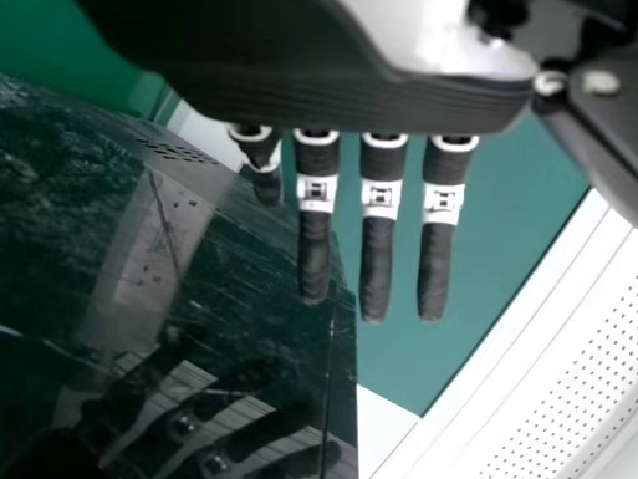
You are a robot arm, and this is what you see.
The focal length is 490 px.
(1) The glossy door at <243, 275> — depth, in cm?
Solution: 23.7
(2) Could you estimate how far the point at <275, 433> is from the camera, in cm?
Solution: 14.2
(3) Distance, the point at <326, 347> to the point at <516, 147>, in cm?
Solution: 56.1
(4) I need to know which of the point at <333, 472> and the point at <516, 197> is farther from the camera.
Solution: point at <516, 197>
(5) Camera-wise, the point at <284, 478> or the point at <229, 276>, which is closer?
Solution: point at <284, 478>
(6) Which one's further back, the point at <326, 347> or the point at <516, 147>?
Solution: point at <516, 147>
